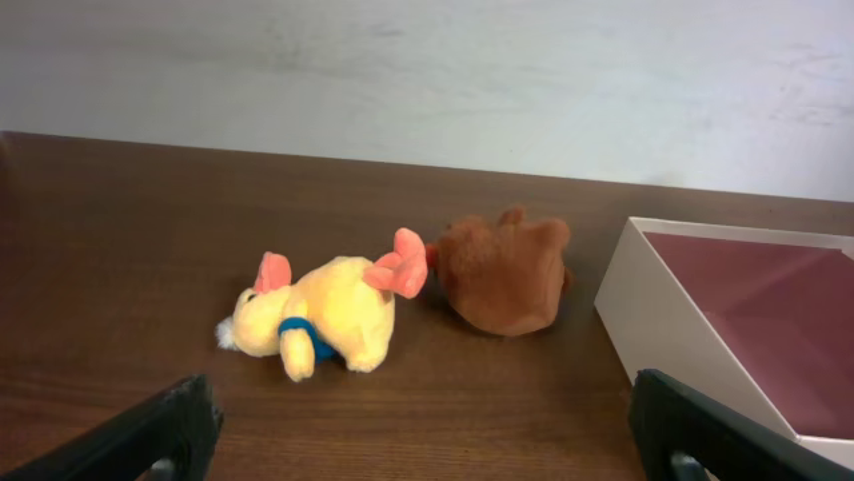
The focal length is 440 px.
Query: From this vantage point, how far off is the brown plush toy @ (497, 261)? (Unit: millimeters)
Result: 328
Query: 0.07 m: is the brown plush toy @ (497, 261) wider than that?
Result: Yes
